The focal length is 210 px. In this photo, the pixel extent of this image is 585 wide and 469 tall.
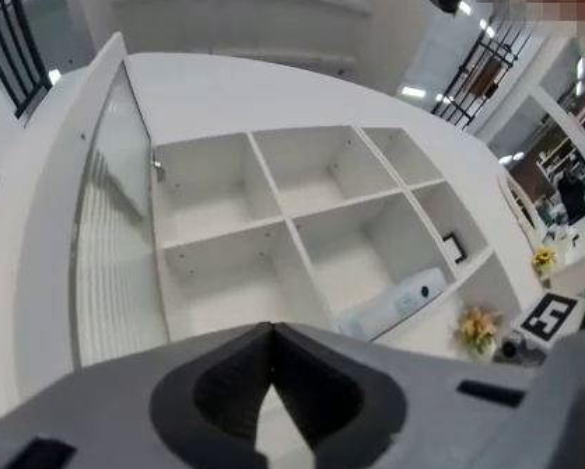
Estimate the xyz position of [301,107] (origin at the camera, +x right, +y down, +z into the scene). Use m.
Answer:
(0.064, -0.763, 1.138)

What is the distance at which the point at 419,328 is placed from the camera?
685 millimetres

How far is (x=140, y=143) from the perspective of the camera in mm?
341

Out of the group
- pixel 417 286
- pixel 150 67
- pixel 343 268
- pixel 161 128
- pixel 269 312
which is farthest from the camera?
pixel 150 67

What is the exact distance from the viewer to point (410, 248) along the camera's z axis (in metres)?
0.642

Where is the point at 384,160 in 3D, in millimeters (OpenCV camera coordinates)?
(315, -248, 667)

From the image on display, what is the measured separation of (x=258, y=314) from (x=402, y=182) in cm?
60.1

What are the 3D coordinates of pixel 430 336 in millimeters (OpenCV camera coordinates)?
(509, 380, 678)

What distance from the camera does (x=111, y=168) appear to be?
0.204 m

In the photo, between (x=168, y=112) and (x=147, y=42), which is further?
(x=147, y=42)

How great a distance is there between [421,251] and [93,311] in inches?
29.06

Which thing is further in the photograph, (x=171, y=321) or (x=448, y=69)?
(x=448, y=69)

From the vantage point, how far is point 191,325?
0.467m

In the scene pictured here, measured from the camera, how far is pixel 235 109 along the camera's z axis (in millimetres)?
985

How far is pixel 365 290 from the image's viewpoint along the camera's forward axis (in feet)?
2.302

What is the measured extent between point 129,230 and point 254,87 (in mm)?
1315

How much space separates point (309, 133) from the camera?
688 mm

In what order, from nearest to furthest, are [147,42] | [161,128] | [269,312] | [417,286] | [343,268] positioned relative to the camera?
[417,286]
[269,312]
[343,268]
[161,128]
[147,42]

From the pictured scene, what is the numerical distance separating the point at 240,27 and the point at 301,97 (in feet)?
12.425

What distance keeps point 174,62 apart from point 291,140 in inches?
57.78

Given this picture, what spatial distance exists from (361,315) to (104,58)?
622 millimetres

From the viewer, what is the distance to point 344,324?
0.390 m

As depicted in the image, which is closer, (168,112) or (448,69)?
(168,112)
